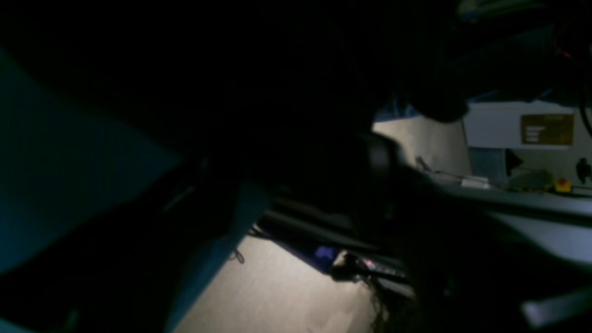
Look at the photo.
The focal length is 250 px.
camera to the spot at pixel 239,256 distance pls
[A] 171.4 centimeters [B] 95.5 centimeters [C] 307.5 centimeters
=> B
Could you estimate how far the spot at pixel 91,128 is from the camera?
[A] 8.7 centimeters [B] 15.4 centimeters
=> A
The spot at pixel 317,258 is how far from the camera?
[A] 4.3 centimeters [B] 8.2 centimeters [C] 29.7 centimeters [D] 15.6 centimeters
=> C
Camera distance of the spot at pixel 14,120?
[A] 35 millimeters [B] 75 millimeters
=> B
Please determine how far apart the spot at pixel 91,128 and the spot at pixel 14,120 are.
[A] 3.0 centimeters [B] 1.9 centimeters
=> B
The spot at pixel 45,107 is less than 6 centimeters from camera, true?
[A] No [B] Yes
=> A
